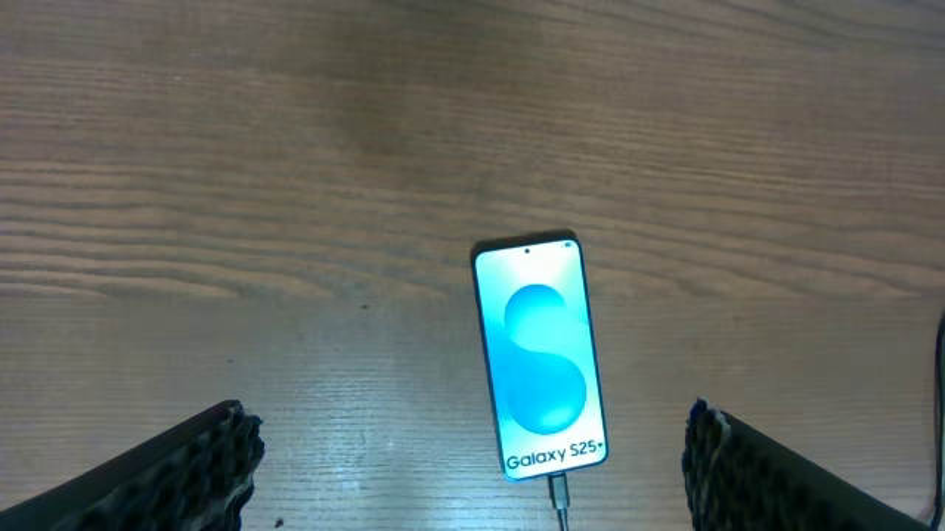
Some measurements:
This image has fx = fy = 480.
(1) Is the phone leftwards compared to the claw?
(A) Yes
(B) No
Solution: B
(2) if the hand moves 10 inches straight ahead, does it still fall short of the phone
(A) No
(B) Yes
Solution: A
